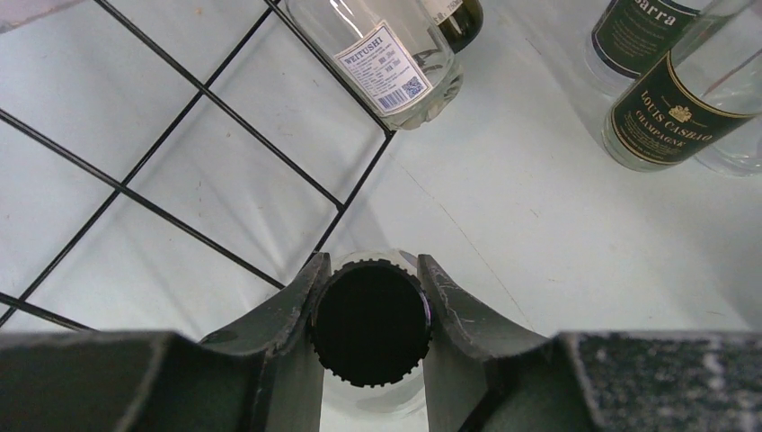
| the champagne-labelled bottle @ (670, 103) left-right relation to gripper | right |
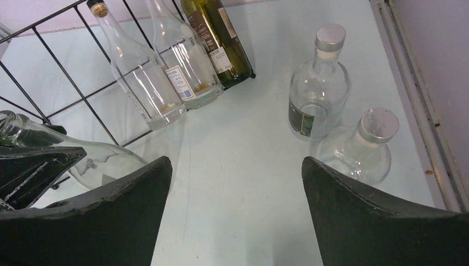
| the dark label @ (300, 120) left-right relation to gripper | right |
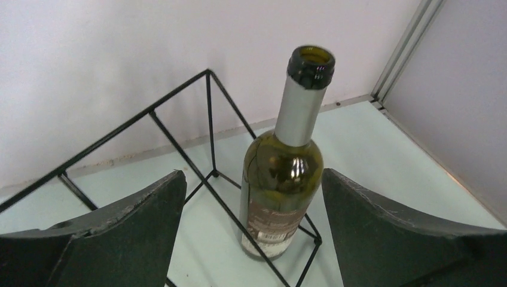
| the wine bottle @ (281, 179) left-right relation to gripper | right |
